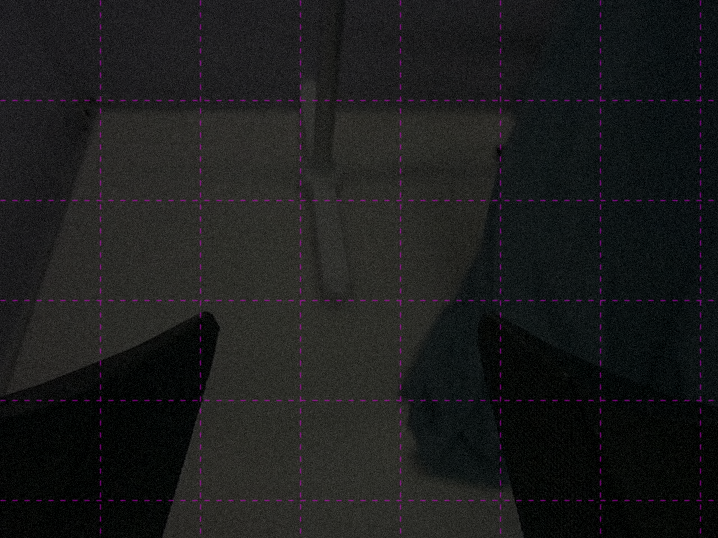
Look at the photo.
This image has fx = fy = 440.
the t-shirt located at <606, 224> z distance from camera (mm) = 379
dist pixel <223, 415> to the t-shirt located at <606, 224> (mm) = 399
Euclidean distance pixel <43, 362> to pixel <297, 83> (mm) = 491
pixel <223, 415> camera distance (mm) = 431
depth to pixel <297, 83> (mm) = 657
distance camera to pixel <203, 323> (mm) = 131
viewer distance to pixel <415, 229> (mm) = 567
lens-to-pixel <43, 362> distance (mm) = 442
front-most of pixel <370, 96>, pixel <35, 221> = pixel <35, 221>
